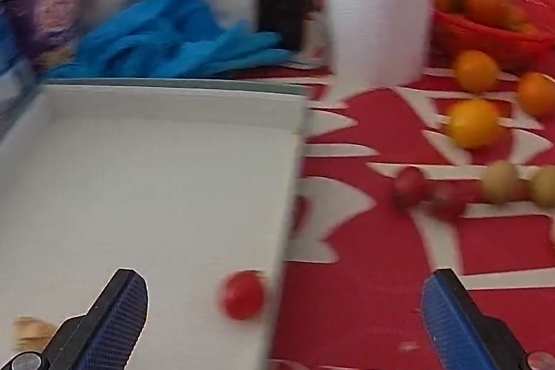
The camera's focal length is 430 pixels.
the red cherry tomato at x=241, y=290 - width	0.8 inches
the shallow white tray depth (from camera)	10.0 inches
